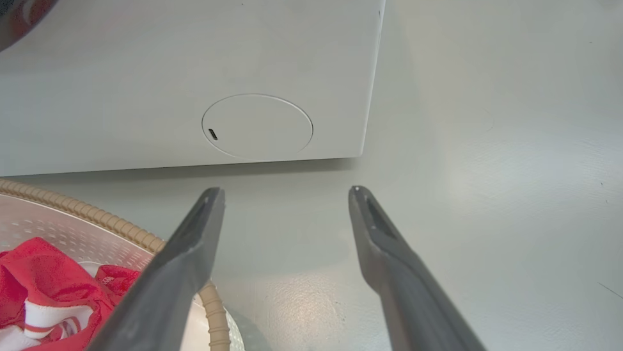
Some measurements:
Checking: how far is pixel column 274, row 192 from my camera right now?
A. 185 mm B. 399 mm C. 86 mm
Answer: B
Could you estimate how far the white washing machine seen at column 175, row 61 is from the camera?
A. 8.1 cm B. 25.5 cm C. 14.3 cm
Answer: B
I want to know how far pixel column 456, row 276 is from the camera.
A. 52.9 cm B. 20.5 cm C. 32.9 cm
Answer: C
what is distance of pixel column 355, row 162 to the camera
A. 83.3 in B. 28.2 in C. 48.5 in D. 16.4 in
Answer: D
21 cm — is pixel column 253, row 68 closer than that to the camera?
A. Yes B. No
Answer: B
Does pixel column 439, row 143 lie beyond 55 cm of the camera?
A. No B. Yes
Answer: A
